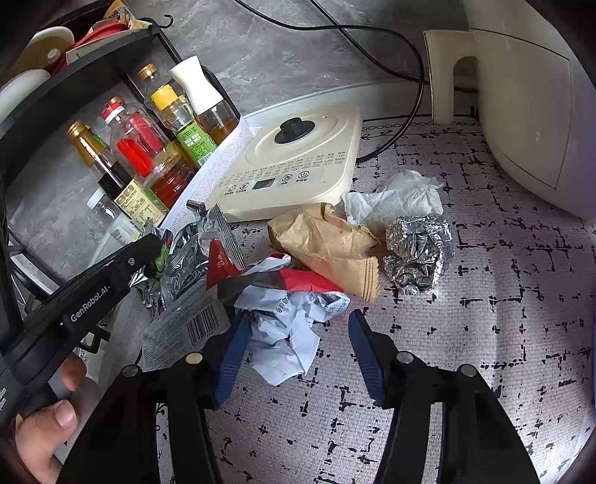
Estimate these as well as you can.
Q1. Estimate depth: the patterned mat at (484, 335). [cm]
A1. 9.2 cm

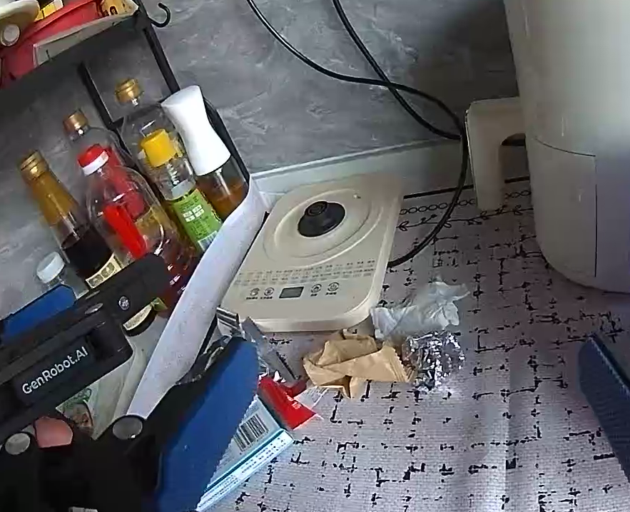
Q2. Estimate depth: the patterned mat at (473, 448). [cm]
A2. 26.1 cm

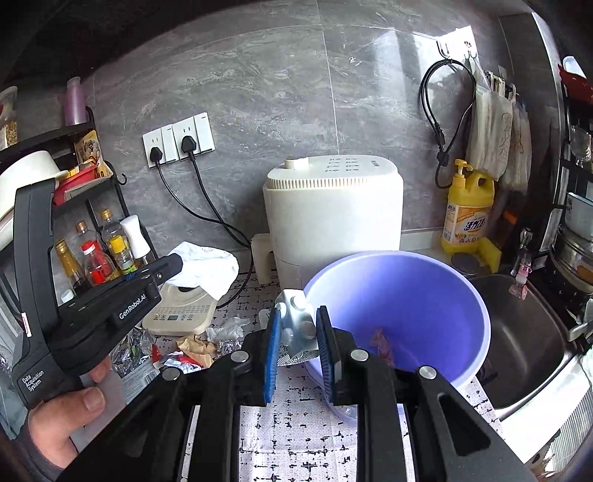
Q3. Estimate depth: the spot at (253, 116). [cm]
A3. 39.8 cm

